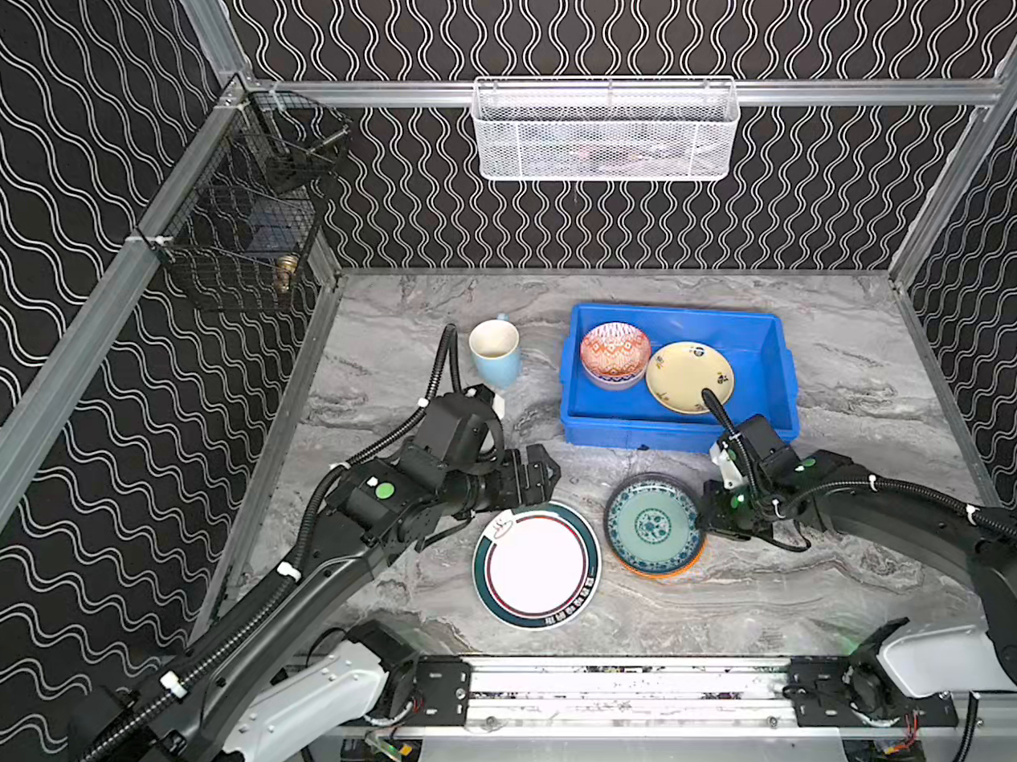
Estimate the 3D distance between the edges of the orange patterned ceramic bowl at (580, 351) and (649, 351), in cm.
11.8
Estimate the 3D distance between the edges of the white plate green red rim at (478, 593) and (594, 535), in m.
0.179
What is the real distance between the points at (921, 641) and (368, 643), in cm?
57.9
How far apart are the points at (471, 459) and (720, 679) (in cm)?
46.3
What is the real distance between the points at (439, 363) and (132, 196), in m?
0.470
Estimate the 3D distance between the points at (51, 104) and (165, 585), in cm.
58.5
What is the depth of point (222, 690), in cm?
41.5
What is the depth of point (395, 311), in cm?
116.5
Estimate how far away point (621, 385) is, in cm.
99.0
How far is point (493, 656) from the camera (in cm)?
79.1
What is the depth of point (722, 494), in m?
0.803
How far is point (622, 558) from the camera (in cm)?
85.4
